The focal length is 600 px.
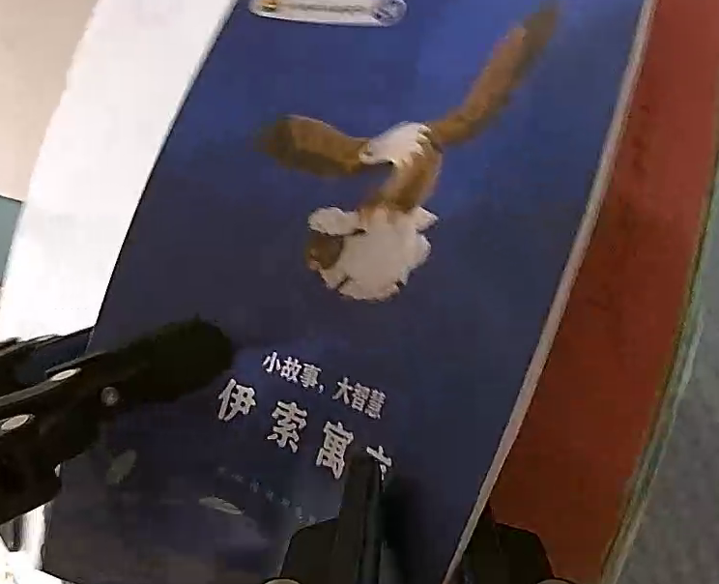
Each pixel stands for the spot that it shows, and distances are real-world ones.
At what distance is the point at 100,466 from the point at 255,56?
0.459 feet

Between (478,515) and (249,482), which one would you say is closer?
(478,515)

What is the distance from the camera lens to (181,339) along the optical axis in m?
0.158

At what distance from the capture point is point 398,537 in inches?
4.36

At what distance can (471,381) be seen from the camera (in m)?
0.115

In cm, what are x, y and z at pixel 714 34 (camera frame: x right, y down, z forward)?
(8.3, -6.3, 11.5)

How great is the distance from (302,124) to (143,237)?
5.9 cm

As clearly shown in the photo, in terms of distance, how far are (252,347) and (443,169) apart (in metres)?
0.069

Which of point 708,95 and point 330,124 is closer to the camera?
point 708,95

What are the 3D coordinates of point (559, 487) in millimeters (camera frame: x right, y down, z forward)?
(44, 44, 123)

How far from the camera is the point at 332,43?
18.0 centimetres

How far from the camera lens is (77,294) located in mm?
364

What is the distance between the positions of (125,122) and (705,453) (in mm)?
377

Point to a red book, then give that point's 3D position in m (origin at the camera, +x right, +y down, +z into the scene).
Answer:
[643, 271], at (0.062, -0.005, 0.121)

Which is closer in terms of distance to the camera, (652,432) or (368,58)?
(652,432)

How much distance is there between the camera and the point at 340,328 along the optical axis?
5.87 inches

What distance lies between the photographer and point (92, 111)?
0.417 meters

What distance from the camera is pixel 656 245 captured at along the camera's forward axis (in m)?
0.119
